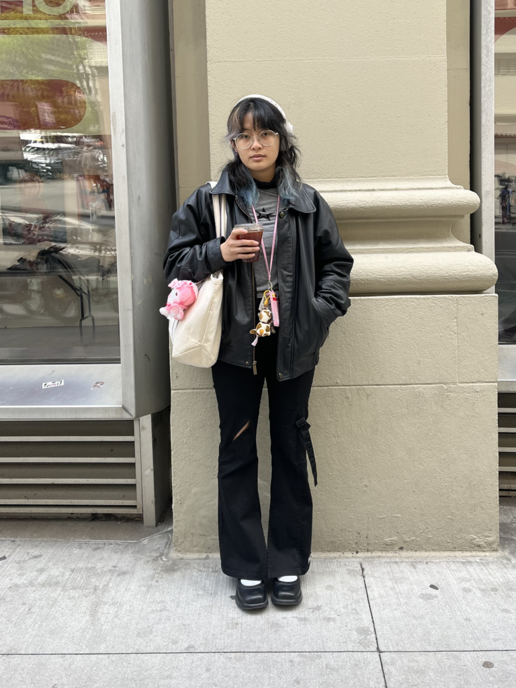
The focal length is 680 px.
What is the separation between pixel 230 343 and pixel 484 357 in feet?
4.30

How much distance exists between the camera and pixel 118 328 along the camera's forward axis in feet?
12.4

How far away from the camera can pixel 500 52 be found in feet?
12.1

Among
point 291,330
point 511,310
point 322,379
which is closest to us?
point 291,330

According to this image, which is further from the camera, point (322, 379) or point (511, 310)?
point (511, 310)

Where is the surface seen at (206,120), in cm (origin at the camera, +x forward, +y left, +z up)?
(354, 27, 116)

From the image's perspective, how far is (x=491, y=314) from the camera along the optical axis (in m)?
3.30

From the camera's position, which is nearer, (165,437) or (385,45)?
(385,45)

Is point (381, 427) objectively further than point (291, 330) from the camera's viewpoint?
Yes

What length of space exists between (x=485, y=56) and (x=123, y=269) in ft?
7.01

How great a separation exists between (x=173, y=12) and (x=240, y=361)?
1.97 metres

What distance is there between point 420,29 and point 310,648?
2.79m

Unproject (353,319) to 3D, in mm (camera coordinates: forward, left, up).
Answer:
(3283, -460, 118)

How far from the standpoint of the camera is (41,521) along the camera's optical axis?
383 cm

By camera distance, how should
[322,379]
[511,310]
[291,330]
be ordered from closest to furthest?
[291,330], [322,379], [511,310]

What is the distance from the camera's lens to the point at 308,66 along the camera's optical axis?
325cm

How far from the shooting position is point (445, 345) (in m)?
3.30

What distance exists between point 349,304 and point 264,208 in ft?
1.79

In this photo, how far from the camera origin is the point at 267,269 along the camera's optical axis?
9.27ft

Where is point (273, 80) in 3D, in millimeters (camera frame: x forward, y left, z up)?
(3252, -75, 1255)

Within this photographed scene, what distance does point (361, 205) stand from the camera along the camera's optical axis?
326cm

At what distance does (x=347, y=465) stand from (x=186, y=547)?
906mm

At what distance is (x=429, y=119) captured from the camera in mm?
3287
